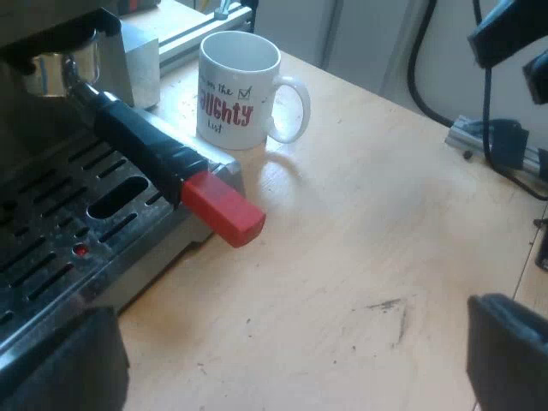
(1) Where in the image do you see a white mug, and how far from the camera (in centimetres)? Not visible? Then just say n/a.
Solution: [240, 86], 49.9 centimetres
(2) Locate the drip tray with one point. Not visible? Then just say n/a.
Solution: [60, 249]
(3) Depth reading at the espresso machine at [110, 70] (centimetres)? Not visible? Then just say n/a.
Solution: Approximately 45.0 centimetres
